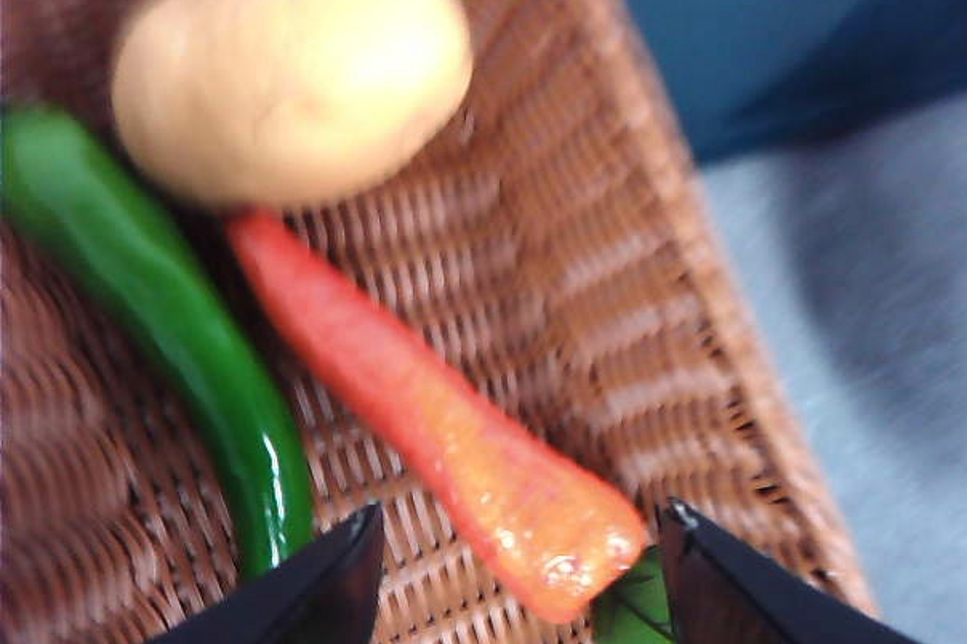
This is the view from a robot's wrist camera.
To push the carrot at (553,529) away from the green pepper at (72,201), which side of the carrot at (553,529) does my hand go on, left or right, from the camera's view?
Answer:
left
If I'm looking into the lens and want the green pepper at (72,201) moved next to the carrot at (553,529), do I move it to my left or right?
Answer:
left
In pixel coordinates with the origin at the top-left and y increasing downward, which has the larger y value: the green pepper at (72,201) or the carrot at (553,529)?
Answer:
the carrot
